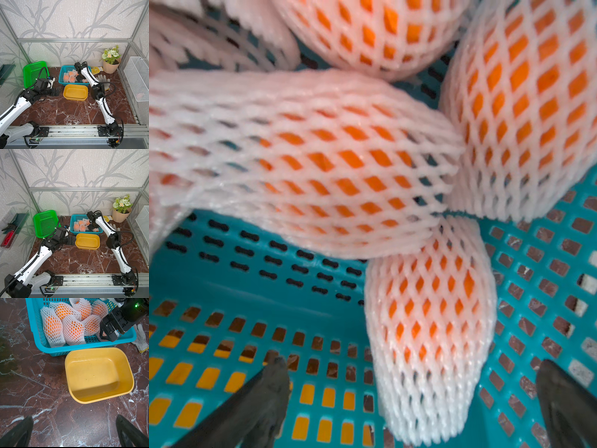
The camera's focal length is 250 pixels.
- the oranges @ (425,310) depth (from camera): 10.7 cm
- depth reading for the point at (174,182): 9.2 cm
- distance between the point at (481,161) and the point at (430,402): 9.9 cm
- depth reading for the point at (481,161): 9.5 cm
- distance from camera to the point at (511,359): 12.3 cm
